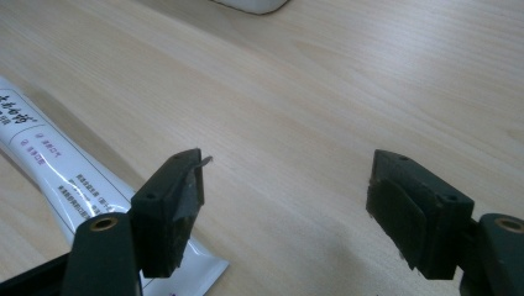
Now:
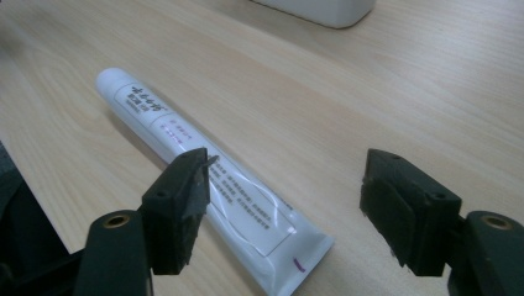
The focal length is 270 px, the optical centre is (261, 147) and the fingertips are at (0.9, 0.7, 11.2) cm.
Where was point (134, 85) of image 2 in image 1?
[0, 92]
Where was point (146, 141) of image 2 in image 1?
[12, 159]
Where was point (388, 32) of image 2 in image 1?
[312, 16]
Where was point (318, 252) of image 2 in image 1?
[208, 279]
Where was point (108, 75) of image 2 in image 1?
out of view
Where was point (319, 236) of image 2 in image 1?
[212, 259]
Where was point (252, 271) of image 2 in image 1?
out of view
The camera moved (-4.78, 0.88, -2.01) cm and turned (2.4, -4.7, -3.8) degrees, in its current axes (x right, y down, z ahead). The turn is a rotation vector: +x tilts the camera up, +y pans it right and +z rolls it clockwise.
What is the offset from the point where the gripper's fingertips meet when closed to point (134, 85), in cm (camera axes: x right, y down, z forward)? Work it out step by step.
Match in image 1: (0, 92)
Lens distortion: small
With the camera's turn undone = (0, 92) rotated by (-2.4, 4.7, 3.8) degrees = (45, 92)
Parallax in x = 45 - 134 = -89 px
Pixels from centre = 45 - 261 = -216 px
Depth = (focal length * move right - pixels from centre * move ahead) / parallax = (270 * (-4.78) - (-216) * (-2.01)) / (-89) = (-1290.6 - 434.16) / (-89) = -1724.76 / (-89) = 19.4 cm
Right of the camera = (x - centre x) * depth / focal length = (134 - 261) * 19.4 / 270 = -9.1 cm
Down from the camera = (y - centre y) * depth / focal length = (85 - 147) * 19.4 / 270 = -4.5 cm
Offset = (right, down, depth) - fingertips = (-9.1, -4.5, 19.4) - (0.9, 0.7, 11.2) = (-10.0, -5.2, 8.2) cm
Would closing now pinch that exact spot? no
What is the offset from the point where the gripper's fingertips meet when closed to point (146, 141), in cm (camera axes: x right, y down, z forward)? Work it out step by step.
Match in image 1: (12, 159)
Lens distortion: small
With the camera's turn undone = (12, 159) rotated by (-2.4, 4.7, 3.8) degrees = (49, 154)
Parallax in x = 49 - 146 = -97 px
Pixels from centre = 49 - 261 = -212 px
Depth = (focal length * move right - pixels from centre * move ahead) / parallax = (270 * (-4.78) - (-212) * (-2.01)) / (-97) = (-1290.6 - 426.12) / (-97) = -1716.72 / (-97) = 17.7 cm
Right of the camera = (x - centre x) * depth / focal length = (146 - 261) * 17.7 / 270 = -7.5 cm
Down from the camera = (y - centre y) * depth / focal length = (141 - 147) * 17.7 / 270 = -0.4 cm
Offset = (right, down, depth) - fingertips = (-7.5, -0.4, 17.7) - (0.9, 0.7, 11.2) = (-8.4, -1.1, 6.5) cm
Would closing now pinch that exact spot? no
